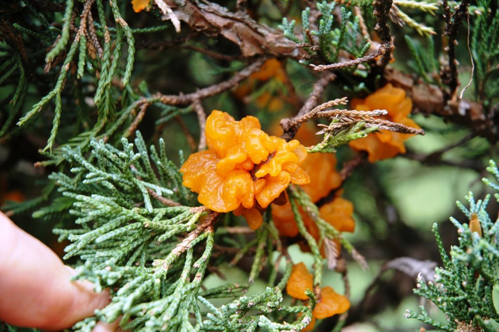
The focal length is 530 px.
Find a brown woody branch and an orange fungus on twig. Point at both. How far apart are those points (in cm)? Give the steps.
Brown woody branch: pixel (306, 107), depth ≈ 15.6 cm
Orange fungus on twig: pixel (243, 167), depth ≈ 14.0 cm
Difference across the image ≈ 2.5 cm
Depth difference = 15.6 − 14.0 = 1.6 cm
Straight-line distance = √(difference across the image² + depth difference²) = √(2.5² + 1.6²) = 3.0 cm
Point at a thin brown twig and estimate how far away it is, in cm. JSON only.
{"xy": [350, 62], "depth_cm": 14.2}
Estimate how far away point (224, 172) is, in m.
0.140
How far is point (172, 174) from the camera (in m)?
0.156
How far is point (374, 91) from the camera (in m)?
0.171
